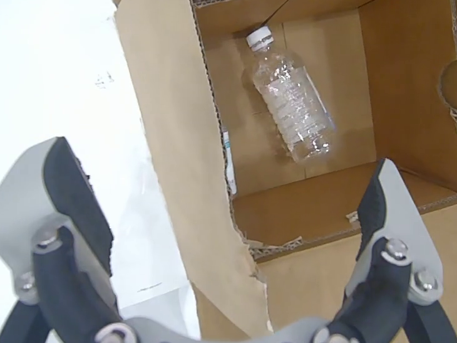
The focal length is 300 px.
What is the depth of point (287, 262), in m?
0.285
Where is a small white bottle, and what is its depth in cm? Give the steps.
Pixel: (280, 76)
Endpoints: (256, 30), (320, 155)
Apparent size = sqrt((320 - 256)^2 + (155 - 30)^2) = 140 px
Physical size ≈ 17.5 cm
Distance from the camera = focal length * physical size / apparent size = 300 * 17.5 / 140 = 37.5 cm
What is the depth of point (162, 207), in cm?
42.2
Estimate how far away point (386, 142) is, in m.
0.414
